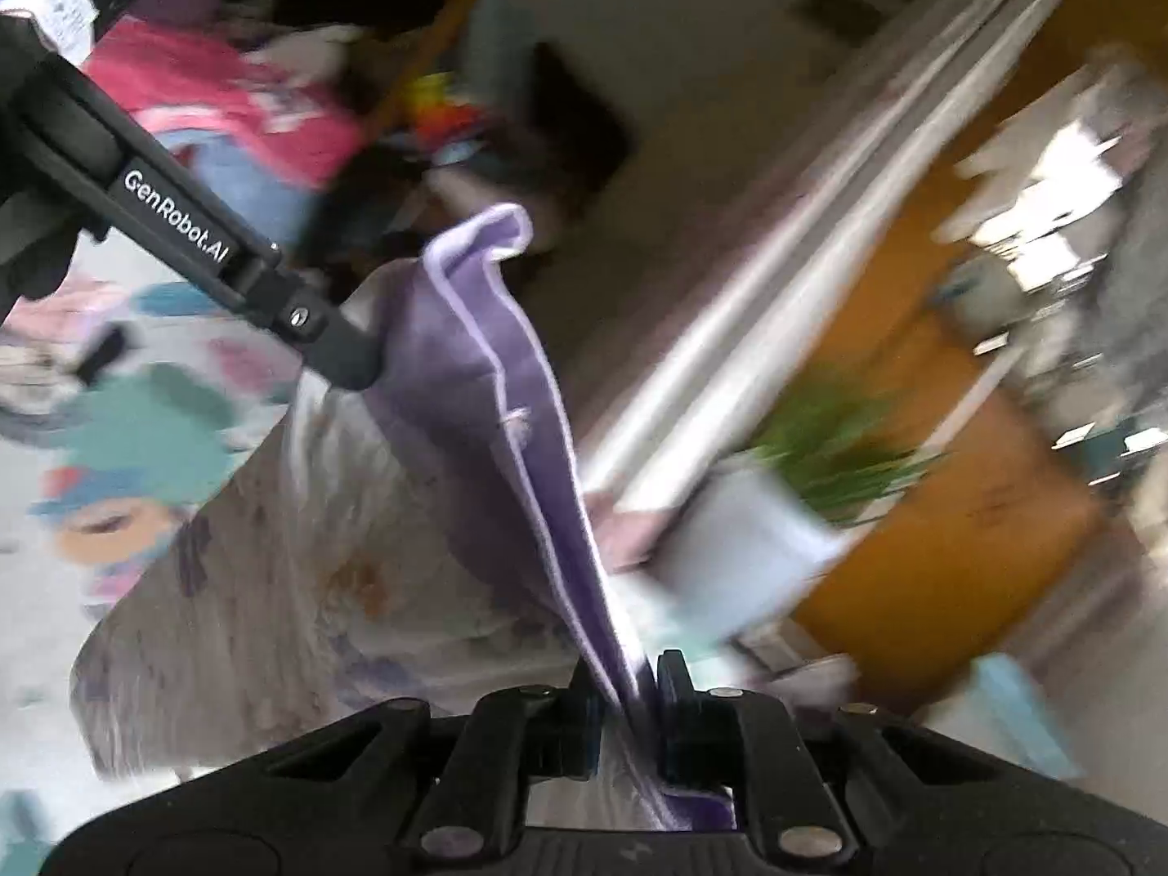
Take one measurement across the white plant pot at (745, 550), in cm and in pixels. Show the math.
Physical span ≈ 38.0 cm
Edges: (692, 631), (793, 493)
Span in pixels = √((793 − 692)² + (631 − 493)²) = 171 px
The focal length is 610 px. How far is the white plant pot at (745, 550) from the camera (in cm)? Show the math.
Distance from the camera = focal length × physical span / span in pixels = 610 × 38.0 / 171 = 135.6 cm
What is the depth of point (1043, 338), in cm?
124.1
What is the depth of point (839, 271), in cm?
89.5
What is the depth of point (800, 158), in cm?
69.0
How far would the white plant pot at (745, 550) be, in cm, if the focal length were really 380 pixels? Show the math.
Distance from the camera = focal length × physical span / span in pixels = 380 × 38.0 / 171 = 84.4 cm
